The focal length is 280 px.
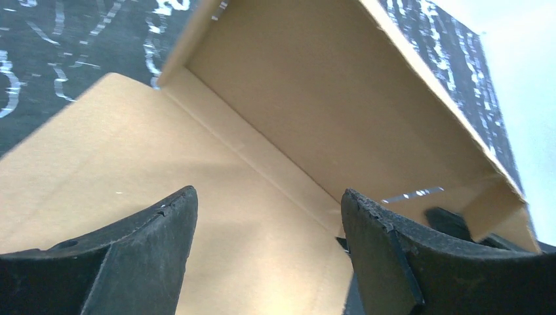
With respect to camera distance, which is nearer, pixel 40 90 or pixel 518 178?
pixel 40 90

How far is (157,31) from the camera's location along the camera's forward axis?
20.9cm

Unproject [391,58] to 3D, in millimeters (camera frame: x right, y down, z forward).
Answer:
(61, -52, 143)

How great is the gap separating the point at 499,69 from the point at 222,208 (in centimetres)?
78.4

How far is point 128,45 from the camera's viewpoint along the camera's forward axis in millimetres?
194

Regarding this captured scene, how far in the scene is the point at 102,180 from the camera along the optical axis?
0.165 metres

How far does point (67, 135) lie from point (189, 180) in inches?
2.94

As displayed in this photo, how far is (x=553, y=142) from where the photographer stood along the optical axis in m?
0.580

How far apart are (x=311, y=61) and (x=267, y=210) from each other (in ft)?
0.382

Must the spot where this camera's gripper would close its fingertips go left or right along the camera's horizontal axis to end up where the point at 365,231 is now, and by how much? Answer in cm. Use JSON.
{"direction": "right", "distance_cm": 3.9}

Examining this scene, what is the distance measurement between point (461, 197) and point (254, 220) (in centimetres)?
14.9

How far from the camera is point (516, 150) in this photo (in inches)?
24.23

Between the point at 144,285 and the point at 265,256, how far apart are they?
13.2cm

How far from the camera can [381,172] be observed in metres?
0.216

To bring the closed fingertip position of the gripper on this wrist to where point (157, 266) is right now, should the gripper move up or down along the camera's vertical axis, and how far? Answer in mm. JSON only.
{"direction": "down", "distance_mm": 20}

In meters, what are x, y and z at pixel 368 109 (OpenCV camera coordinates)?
(0.059, -0.032, 0.176)

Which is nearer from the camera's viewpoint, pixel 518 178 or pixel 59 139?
pixel 59 139

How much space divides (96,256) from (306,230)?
7.55 inches

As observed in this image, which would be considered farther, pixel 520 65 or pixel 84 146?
pixel 520 65

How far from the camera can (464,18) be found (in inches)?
24.88

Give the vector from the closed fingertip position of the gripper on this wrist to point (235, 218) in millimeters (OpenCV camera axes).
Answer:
(-25, 25, 57)

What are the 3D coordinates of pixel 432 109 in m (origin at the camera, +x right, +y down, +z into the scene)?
(0.088, -0.028, 0.156)

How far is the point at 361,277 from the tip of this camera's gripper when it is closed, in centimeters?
6.0

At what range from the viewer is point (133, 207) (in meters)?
0.171

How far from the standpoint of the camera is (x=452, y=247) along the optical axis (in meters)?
0.071

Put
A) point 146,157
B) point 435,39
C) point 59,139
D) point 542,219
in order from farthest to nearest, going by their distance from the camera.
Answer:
point 542,219 > point 435,39 > point 146,157 > point 59,139

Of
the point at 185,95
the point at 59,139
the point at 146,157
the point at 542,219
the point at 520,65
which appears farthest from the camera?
the point at 520,65
